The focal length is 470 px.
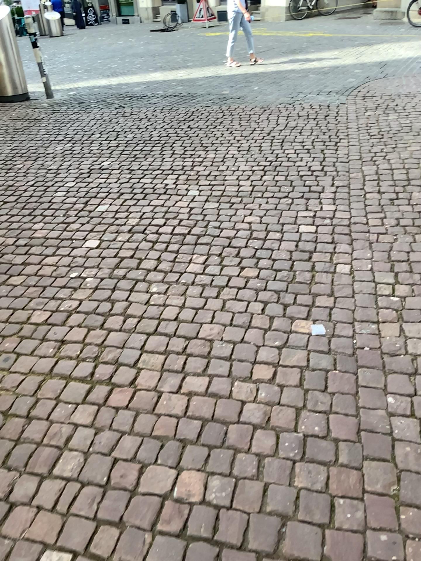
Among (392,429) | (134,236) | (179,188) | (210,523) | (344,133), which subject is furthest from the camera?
(344,133)

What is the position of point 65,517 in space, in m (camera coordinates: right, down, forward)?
(-0.46, 0.78, 1.51)

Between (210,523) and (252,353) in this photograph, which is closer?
(210,523)

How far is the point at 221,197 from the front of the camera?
11.7ft

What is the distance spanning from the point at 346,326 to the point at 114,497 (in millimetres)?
1249

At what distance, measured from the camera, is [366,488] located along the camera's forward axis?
1.51 meters

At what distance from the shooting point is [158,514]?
1480 mm

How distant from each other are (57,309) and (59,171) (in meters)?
2.27

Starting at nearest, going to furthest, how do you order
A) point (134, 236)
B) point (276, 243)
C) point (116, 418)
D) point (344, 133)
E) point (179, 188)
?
point (116, 418), point (276, 243), point (134, 236), point (179, 188), point (344, 133)

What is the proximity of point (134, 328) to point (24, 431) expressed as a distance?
0.69 metres

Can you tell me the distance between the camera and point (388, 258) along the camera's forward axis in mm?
2615

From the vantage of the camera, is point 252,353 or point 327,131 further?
point 327,131

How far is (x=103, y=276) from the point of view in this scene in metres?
2.72

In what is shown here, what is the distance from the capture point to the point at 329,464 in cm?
159

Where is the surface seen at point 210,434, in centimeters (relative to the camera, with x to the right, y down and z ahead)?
(0, 59, 174)

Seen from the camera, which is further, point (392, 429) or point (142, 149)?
point (142, 149)

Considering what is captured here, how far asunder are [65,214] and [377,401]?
8.51 feet

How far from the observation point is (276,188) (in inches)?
142

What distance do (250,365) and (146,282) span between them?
878 millimetres

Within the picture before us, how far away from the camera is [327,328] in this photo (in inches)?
85.9

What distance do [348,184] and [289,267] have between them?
1.28m

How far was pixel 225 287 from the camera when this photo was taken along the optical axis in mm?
2539

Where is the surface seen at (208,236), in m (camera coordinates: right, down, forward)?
(-0.01, -0.25, 3.04)
